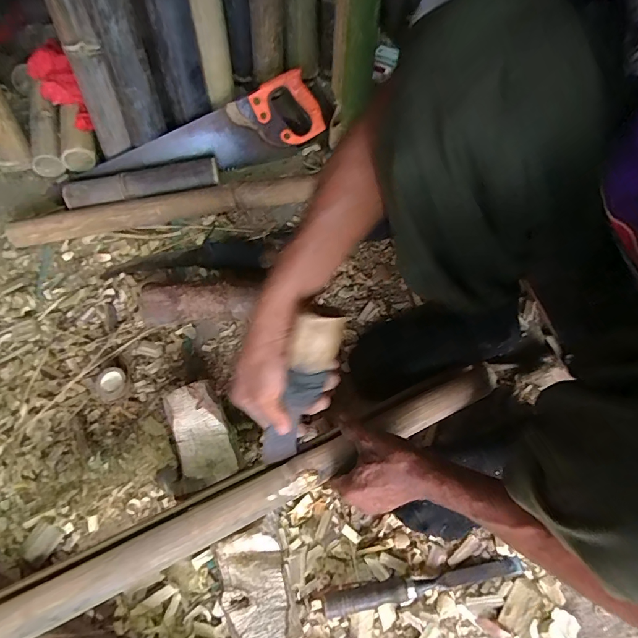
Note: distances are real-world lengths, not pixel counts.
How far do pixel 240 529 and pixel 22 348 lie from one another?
17.84 inches

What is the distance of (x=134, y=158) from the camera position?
2.350 ft

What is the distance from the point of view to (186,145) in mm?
720

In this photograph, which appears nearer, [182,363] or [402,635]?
[402,635]

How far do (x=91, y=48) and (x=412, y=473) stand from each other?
0.763 metres

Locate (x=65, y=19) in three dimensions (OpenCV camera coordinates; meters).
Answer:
(-0.367, -0.434, 0.593)

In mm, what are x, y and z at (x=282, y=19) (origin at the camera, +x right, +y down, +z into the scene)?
(-66, -544, 742)

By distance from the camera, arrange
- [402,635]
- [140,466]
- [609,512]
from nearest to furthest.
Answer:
[609,512]
[402,635]
[140,466]

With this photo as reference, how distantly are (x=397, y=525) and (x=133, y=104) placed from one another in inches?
29.60

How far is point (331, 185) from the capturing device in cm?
36.8

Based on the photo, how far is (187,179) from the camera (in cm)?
70.9

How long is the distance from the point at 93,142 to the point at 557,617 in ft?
3.261

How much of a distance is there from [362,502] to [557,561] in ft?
0.619

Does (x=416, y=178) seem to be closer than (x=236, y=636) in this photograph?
Yes

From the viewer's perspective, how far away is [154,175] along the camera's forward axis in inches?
27.52

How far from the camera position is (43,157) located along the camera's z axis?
0.737 metres

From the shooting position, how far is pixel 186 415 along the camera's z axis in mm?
531

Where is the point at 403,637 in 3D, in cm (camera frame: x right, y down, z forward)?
(9.8, 37.0, 47.5)

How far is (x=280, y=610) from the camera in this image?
0.451 m

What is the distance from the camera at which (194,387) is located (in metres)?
0.542

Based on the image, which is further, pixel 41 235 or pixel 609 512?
pixel 41 235

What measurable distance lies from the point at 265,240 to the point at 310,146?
0.209 m

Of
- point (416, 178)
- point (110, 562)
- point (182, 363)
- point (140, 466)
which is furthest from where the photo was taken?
point (182, 363)
